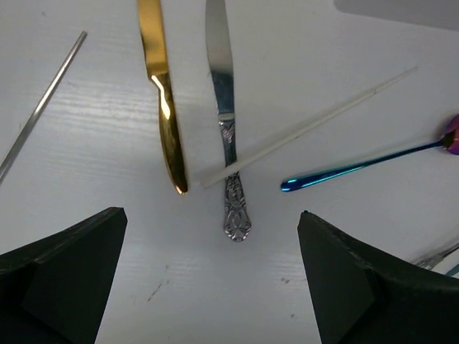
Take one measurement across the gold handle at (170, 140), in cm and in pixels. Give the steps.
Physical span ≈ 10.4 cm
Endpoints: (159, 74), (179, 193)
Apparent span = √((179 - 159)² + (193 - 74)²) = 121 px
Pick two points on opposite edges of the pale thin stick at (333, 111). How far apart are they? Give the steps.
Physical span ≈ 23.0 cm
Endpoints: (202, 184), (415, 66)
Apparent span = √((415 - 202)² + (184 - 66)²) = 244 px
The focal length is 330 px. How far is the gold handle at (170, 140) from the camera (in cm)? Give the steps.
Distance = focal length × physical span / apparent span = 330 × 10.4 / 121 = 28.4 cm
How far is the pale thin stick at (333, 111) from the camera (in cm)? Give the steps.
Distance = focal length × physical span / apparent span = 330 × 23.0 / 244 = 31.1 cm
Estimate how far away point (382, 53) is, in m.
0.30
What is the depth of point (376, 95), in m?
0.30
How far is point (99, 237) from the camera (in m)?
0.12
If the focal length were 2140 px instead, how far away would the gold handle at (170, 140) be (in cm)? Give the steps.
Distance = focal length × physical span / apparent span = 2140 × 10.4 / 121 = 183.9 cm
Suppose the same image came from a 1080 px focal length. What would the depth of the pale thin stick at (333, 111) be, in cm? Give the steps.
Distance = focal length × physical span / apparent span = 1080 × 23.0 / 244 = 101.8 cm
